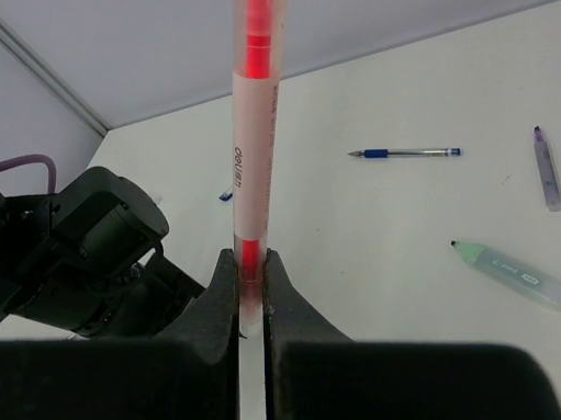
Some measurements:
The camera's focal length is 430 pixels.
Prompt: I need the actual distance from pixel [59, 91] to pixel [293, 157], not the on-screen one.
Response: About 630 millimeters.

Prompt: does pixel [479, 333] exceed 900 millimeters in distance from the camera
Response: no

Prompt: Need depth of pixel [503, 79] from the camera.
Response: It's 524 millimeters away.

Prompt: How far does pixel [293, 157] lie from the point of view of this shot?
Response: Roughly 621 millimeters.

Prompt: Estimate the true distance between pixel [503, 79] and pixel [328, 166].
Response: The distance is about 233 millimeters.

